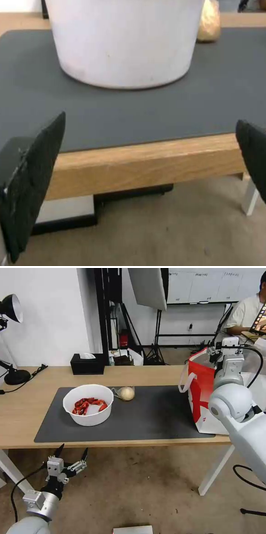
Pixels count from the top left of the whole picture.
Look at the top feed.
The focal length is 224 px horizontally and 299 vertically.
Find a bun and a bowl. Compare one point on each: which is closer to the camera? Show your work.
Bun: at (209, 19), depth ≈ 44.8 cm
Bowl: at (123, 25), depth ≈ 23.6 cm
Depths: 23.6 < 44.8
Closer: bowl
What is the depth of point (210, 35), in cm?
45.9
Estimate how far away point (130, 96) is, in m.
0.272
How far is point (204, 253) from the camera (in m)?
1.027
